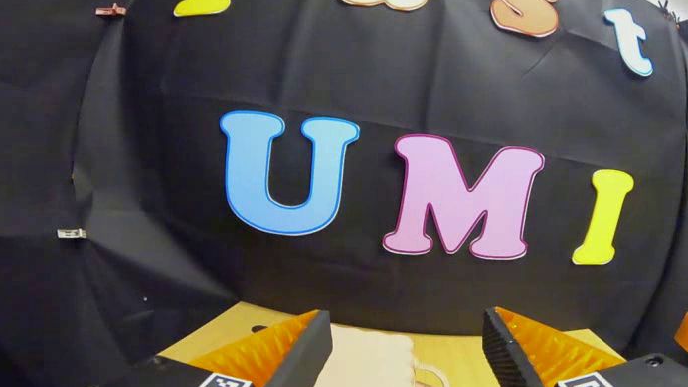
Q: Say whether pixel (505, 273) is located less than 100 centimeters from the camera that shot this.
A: yes
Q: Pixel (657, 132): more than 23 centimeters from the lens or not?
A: yes
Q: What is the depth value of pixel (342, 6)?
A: 65.2 centimeters
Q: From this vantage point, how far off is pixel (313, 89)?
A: 68.3 centimeters
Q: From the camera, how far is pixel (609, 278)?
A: 63.6 centimeters
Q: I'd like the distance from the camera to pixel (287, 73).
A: 68.3 centimeters
